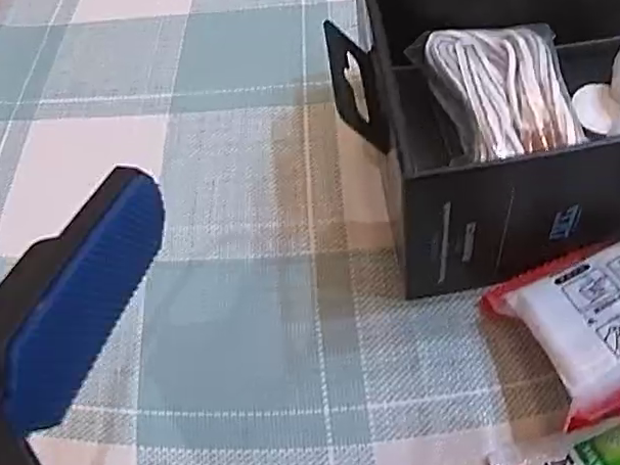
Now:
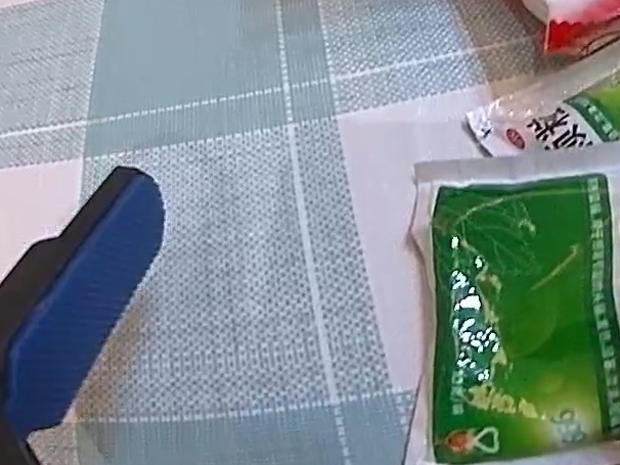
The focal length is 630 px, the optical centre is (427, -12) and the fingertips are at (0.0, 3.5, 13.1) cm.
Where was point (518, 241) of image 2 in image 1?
out of view
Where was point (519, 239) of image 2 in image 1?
out of view
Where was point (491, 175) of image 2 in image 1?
out of view
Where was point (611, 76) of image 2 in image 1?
[617, 429]
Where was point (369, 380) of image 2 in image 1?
out of view
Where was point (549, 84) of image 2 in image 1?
[563, 430]
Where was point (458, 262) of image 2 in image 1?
out of view
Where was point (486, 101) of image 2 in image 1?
[505, 441]
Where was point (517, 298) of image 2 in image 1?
out of view
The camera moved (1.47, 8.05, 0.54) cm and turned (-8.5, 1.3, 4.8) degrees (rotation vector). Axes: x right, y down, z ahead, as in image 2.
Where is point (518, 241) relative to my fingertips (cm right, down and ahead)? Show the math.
Same point in image 1: out of view, so can't triangulate
Estimated depth ≈ 12.6 cm
Right of the camera ≈ 1.9 cm
Down from the camera ≈ 5.4 cm
Offset = (right, down, depth) − fingertips = (1.9, 5.4, 12.6) − (0.0, 3.5, 13.1) = (1.9, 1.9, -0.5) cm
Between the fingers? maybe
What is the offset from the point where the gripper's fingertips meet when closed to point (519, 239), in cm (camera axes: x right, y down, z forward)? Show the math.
Same point in image 1: out of view, so can't triangulate
Estimated depth ≈ 12.6 cm
Right of the camera ≈ 1.9 cm
Down from the camera ≈ 5.4 cm
Offset = (right, down, depth) − fingertips = (1.9, 5.4, 12.6) − (0.0, 3.5, 13.1) = (1.9, 1.9, -0.5) cm
Between the fingers? maybe
